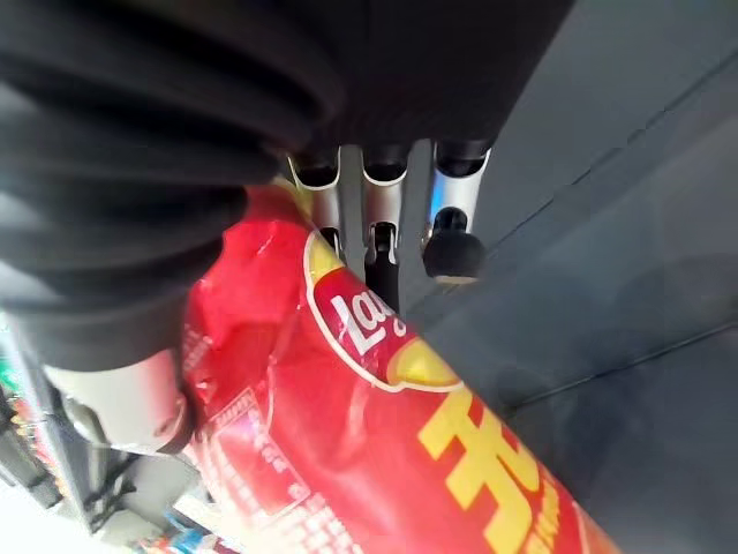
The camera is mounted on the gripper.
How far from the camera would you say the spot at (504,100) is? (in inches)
3.2 inches

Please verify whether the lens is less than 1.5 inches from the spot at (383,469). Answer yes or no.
No

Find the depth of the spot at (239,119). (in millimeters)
56 millimeters

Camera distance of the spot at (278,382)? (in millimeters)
93 millimeters

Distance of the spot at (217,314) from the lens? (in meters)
0.096 meters

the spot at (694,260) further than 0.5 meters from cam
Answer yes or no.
No

